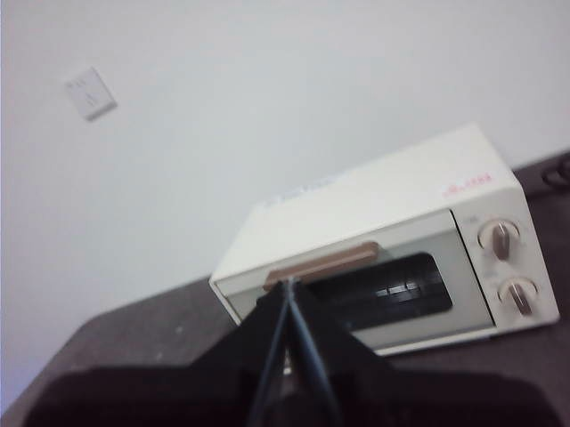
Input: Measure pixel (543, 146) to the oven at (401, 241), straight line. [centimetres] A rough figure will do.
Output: 54 cm
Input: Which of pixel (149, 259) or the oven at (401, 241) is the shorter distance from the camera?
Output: the oven at (401, 241)
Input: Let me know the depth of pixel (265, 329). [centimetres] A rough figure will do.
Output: 9 cm
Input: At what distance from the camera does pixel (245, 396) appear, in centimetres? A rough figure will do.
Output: 6 cm
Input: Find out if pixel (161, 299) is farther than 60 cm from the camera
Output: yep
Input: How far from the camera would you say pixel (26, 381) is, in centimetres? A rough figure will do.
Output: 126 cm
